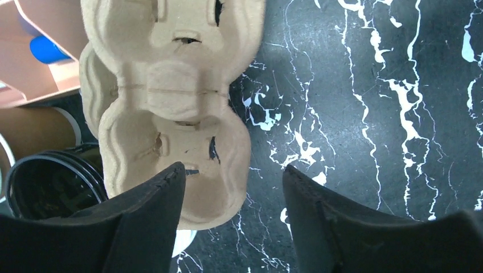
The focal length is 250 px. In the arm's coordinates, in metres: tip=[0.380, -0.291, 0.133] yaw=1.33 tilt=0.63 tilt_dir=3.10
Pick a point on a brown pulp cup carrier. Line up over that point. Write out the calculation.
Brown pulp cup carrier: at (170, 49)
Going straight down, the gripper lands at: (237, 157)
Error right in the picture ≈ -0.048 m
Error up in the picture ≈ 0.072 m
Picture right, in the arm's axes = (cos(yaw), sin(yaw)) = (cos(1.33), sin(1.33)) = (0.238, 0.971)
Picture up, in the arm's axes = (-sin(yaw), cos(yaw)) = (-0.971, 0.238)
Move = error right × picture right + error up × picture up = -0.048 × (0.238, 0.971) + 0.072 × (-0.971, 0.238) = (-0.081, -0.029) m
Target = tip + move = (0.380, -0.291) + (-0.081, -0.029) = (0.299, -0.320) m
Distance to move = √((-0.081)² + (-0.029)²) = 0.086 m
Lined up before moving (within 0.02 m)? 0.086 ≥ 0.02, so no
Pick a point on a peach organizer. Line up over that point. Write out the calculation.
Peach organizer: at (34, 81)
Going straight down, the gripper lands at: (237, 157)
Error right in the picture ≈ -0.218 m
Error up in the picture ≈ 0.048 m
Picture right, in the arm's axes = (cos(yaw), sin(yaw)) = (cos(1.33), sin(1.33)) = (0.238, 0.971)
Picture up, in the arm's axes = (-sin(yaw), cos(yaw)) = (-0.971, 0.238)
Move = error right × picture right + error up × picture up = -0.218 × (0.238, 0.971) + 0.048 × (-0.971, 0.238) = (-0.098, -0.200) m
Target = tip + move = (0.380, -0.291) + (-0.098, -0.200) = (0.282, -0.491) m
Distance to move = √((-0.098)² + (-0.200)²) = 0.223 m
Lined up before moving (within 0.02 m)? 0.223 ≥ 0.02, so no
